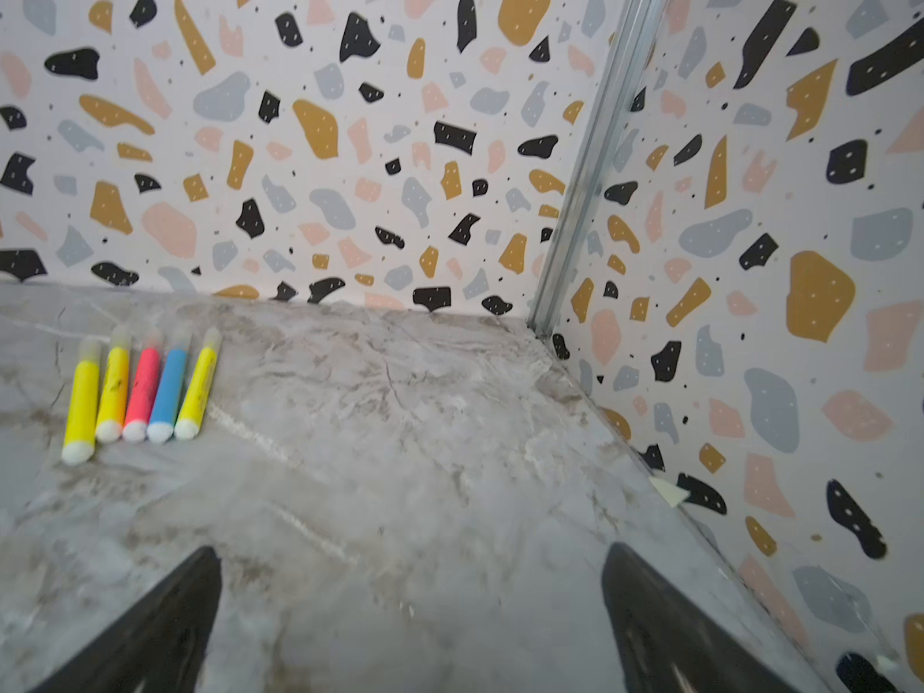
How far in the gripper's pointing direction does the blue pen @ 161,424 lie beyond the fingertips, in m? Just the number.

0.155

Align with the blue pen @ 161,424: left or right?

left

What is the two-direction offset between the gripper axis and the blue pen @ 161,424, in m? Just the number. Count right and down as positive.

(-0.170, 0.080)

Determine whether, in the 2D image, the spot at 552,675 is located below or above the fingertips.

below

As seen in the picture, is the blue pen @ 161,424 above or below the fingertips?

above

